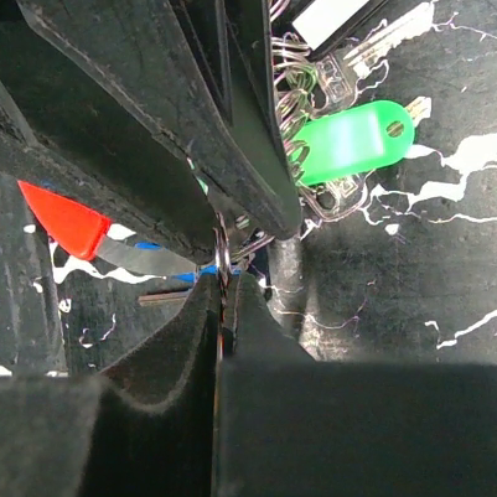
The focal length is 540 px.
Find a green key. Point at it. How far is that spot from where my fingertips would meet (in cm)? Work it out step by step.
Where the fingertips would meet: at (226, 285), depth: about 14.9 cm
Green key: at (357, 140), depth: about 15.9 cm
Forward = object depth - fingertip depth = 15.9 - 14.9 = 1.0 cm
Right of the fingertips: about 3.8 cm
Down from the fingertips: about -4.1 cm
Straight-line distance = sqrt(forward^2 + right^2 + down^2) = sqrt(1.0^2 + 3.8^2 + (-4.1)^2) = 5.7 cm
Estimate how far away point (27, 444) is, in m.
0.031
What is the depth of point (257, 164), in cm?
11.2
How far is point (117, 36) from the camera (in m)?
0.078
